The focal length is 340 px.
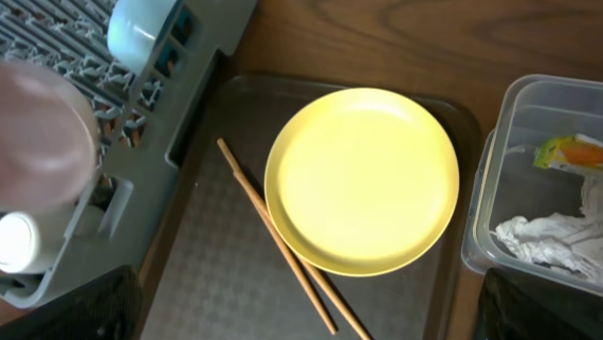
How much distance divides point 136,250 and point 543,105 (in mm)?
400

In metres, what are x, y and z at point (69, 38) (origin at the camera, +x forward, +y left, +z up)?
(0.494, 0.334, 0.189)

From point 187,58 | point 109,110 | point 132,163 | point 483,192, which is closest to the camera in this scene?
point 483,192

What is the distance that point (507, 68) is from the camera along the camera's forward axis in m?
0.342

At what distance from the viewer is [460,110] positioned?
341 mm

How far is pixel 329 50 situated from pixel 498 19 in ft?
0.599

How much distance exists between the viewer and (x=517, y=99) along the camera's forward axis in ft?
0.766

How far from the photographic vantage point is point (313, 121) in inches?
14.42

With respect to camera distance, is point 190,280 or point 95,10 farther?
point 95,10

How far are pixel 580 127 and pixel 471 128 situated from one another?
0.293 ft

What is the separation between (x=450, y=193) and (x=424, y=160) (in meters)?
0.041

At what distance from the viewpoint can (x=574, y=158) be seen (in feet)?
0.916

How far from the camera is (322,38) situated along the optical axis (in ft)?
1.341

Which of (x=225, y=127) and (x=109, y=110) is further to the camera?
(x=109, y=110)

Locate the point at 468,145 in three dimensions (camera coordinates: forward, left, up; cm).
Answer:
(32.8, -16.1, 2.3)

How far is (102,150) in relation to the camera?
0.330m

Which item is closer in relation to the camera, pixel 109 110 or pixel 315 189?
pixel 315 189

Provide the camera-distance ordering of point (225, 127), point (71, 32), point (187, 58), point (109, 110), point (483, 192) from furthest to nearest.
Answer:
point (71, 32) → point (109, 110) → point (225, 127) → point (187, 58) → point (483, 192)

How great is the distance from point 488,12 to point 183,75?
0.336m

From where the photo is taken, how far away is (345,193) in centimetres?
34.7

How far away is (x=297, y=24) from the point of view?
0.424 meters

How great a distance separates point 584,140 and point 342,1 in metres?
0.294

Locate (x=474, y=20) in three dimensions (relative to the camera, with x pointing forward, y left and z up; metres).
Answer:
(0.366, -0.187, 0.161)
